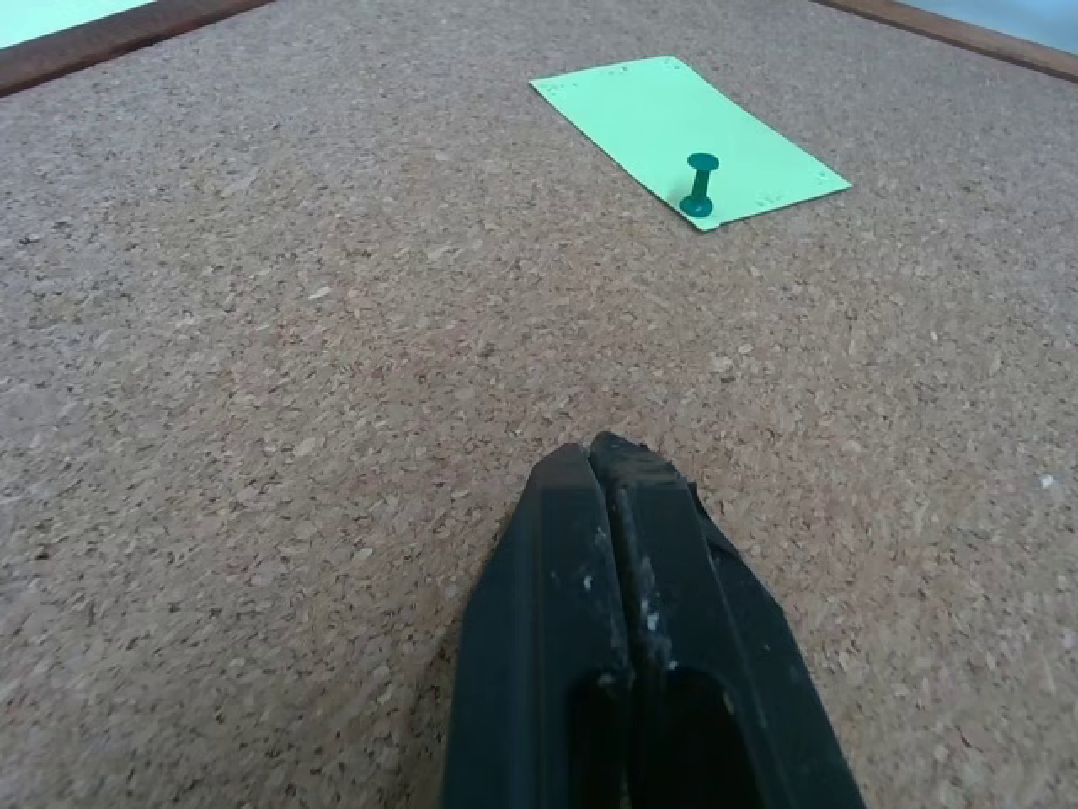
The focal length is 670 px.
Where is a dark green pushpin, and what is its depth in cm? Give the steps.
Pixel: (698, 182)
Edges: (695, 215), (704, 154)
Span in the image = sqrt((704 - 695)^2 + (215 - 154)^2) = 62 px
Real span: about 1.3 cm
Distance = focal length * real span / span in the image = 670 * 1.3 / 62 = 14.0 cm
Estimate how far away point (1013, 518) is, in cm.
10.9
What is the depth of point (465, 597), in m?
0.092
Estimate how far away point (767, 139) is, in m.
0.179
